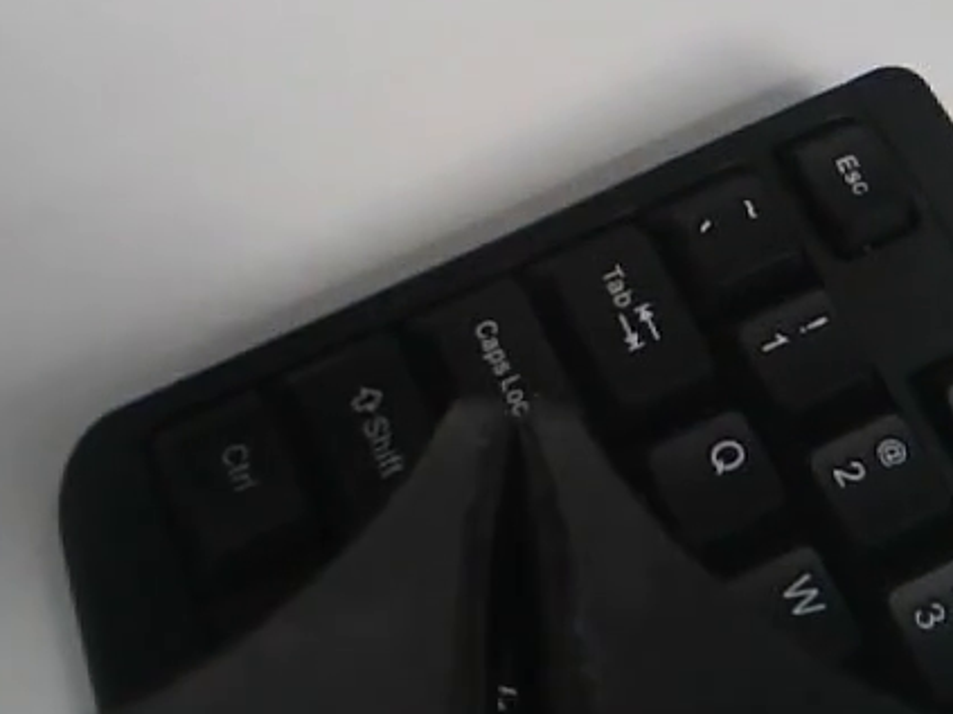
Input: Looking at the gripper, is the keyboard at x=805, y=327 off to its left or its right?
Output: The answer is right.
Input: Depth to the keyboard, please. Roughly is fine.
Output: Estimated at 6 inches.
